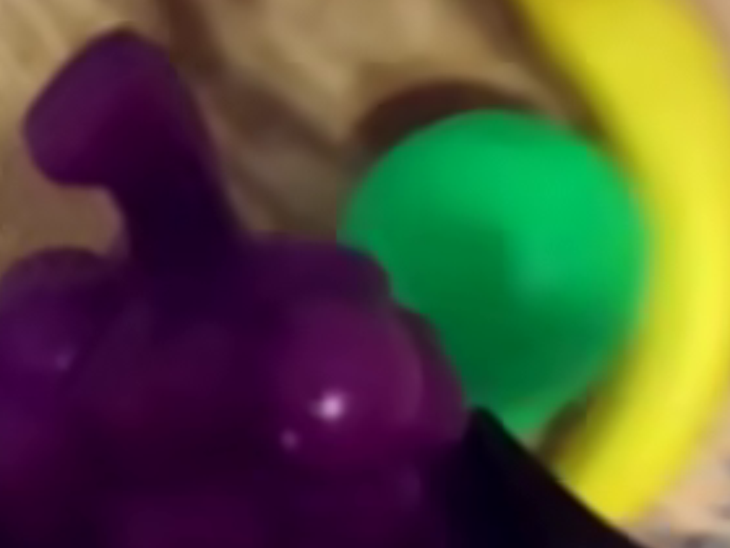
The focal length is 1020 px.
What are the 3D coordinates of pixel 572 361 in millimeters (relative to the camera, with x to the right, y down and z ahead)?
(40, 17, 193)

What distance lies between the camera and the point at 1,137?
23.4 centimetres

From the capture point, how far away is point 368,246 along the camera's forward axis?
0.630 ft

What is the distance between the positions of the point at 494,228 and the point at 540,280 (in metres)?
0.013

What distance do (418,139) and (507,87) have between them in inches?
1.78

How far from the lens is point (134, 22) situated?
0.749 ft

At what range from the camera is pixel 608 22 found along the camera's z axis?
0.667 feet

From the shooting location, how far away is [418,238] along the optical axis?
0.615 ft

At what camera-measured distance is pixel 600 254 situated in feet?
0.611

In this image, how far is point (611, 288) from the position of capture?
189 mm

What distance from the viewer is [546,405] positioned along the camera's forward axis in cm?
19.8

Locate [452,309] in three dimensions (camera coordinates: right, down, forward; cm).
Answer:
(1.6, 0.6, 18.7)

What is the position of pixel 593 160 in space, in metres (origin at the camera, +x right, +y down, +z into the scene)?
(0.043, -0.021, 0.189)

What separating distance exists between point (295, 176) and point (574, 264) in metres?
0.077

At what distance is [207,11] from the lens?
228 mm

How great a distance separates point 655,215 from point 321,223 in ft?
0.254
